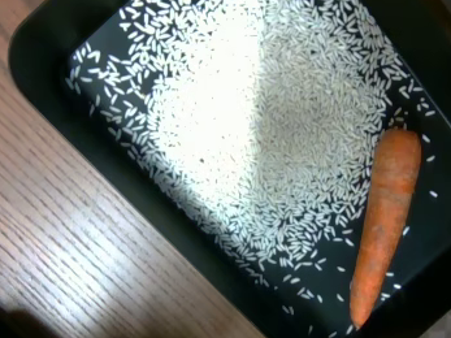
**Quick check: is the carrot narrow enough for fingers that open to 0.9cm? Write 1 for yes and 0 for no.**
0

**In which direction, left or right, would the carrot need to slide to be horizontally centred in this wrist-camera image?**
Left.

